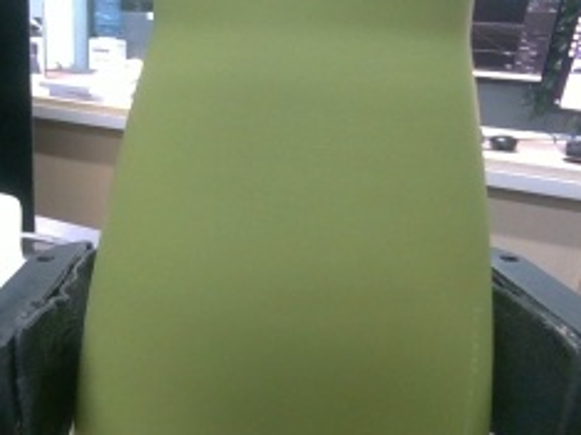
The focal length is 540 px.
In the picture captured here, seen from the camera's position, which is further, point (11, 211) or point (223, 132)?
point (11, 211)

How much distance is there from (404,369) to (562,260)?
57.90 inches

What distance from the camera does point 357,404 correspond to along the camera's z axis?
0.066 meters

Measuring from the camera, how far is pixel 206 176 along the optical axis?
65 mm

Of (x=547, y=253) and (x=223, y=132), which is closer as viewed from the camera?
(x=223, y=132)

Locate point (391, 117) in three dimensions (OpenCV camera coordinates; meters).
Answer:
(0.012, -0.012, 0.066)

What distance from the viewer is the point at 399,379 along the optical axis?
0.220 ft

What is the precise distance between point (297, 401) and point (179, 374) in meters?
0.015

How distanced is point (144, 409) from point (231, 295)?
0.78 inches

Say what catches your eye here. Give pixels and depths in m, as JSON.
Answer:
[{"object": "green bottle", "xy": [292, 250], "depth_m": 0.065}]

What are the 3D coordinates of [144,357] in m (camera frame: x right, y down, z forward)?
(-0.019, 0.018, 0.067)

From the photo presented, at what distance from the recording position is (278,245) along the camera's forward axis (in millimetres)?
65

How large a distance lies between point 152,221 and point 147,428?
0.027 meters

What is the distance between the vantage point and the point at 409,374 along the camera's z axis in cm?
6.7

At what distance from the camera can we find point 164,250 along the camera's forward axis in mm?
66

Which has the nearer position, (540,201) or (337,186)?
(337,186)

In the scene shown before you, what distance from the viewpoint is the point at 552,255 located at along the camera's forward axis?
138.9 centimetres

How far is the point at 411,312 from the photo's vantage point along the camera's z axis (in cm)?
6.7
